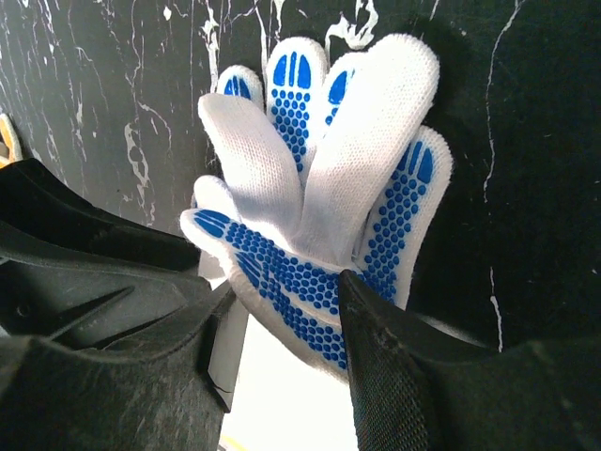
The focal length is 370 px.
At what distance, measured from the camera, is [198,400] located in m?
0.07

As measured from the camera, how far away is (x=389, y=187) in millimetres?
130

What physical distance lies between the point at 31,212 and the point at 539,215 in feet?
0.74

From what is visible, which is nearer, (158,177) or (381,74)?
(381,74)

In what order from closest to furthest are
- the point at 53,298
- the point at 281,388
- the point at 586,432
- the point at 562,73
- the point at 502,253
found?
the point at 586,432, the point at 562,73, the point at 502,253, the point at 53,298, the point at 281,388

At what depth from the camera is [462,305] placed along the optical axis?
132 mm

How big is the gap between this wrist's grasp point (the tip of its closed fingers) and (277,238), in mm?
18

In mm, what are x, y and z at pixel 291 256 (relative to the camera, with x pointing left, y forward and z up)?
(4, 145, -11)

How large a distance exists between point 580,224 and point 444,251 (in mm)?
41

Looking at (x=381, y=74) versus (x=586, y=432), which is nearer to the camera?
(x=586, y=432)

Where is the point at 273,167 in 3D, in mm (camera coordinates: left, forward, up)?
(11, 143, 24)

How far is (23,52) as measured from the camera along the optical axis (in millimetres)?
337

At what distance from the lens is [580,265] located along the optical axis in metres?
0.11

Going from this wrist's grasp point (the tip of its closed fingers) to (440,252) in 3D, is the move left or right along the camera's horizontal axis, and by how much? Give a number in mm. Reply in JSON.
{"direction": "right", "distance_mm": 53}

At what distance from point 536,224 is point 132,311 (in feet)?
0.56

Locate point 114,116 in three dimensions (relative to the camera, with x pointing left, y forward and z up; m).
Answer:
(0.132, 0.259, 0.080)

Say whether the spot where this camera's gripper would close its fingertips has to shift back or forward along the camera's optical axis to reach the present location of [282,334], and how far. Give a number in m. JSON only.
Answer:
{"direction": "back", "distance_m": 0.026}

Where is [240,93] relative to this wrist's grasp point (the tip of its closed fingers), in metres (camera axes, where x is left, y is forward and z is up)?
(0.025, 0.017, 0.081)

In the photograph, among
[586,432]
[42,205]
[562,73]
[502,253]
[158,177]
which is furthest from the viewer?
[158,177]

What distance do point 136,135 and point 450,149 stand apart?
0.677 ft

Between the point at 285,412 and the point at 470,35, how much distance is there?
0.688ft

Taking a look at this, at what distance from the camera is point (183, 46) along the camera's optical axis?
7.54 inches

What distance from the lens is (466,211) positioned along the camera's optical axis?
0.402 ft

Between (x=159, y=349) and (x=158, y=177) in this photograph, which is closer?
(x=159, y=349)

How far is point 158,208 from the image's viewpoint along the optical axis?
25.3 centimetres

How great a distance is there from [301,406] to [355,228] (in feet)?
0.41

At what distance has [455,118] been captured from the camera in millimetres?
117
